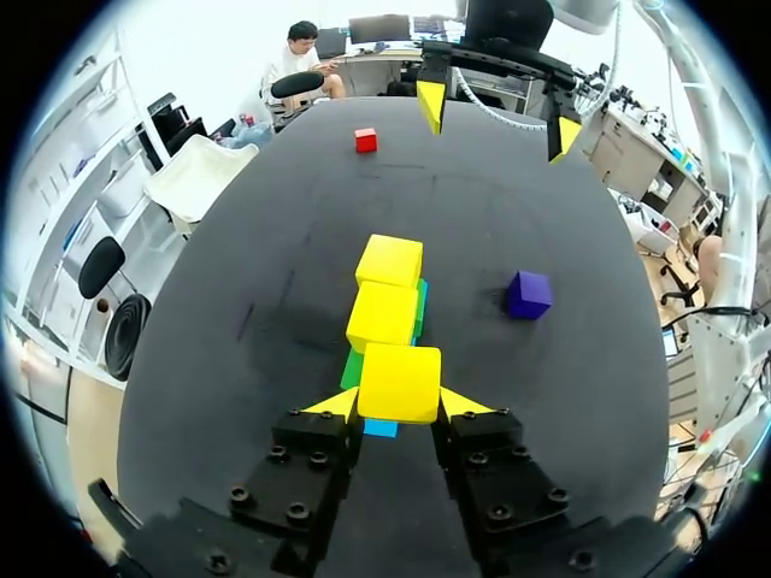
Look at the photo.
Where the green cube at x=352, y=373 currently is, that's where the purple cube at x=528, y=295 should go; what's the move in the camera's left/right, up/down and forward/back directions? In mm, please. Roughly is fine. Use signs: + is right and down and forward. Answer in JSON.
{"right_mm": -135, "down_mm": 44, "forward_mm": -57}
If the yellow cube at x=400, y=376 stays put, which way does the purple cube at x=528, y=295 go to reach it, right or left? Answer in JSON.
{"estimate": "left"}
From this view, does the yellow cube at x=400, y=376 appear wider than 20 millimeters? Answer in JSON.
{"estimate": true}
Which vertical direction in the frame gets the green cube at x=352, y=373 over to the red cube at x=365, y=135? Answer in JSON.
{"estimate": "up"}
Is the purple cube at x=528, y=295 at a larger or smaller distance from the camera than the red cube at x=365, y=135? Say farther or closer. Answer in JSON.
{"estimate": "closer"}
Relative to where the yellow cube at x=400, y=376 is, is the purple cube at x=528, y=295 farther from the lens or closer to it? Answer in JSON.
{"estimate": "farther"}
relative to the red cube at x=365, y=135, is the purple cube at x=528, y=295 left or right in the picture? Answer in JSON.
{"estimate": "right"}
